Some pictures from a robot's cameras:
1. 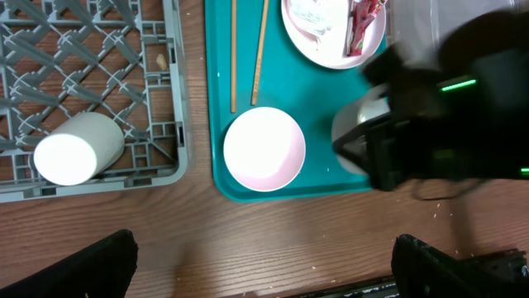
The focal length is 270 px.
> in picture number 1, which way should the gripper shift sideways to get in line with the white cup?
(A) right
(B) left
B
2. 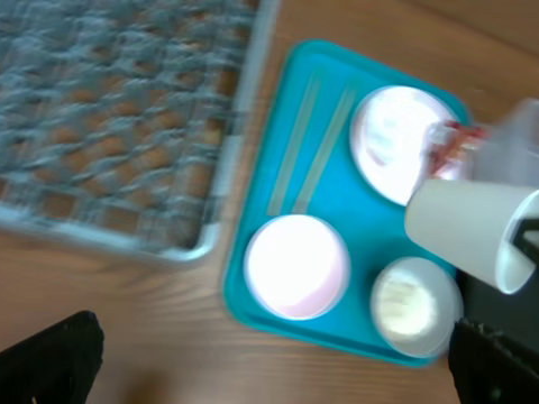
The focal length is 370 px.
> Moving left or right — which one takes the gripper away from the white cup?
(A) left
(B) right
A
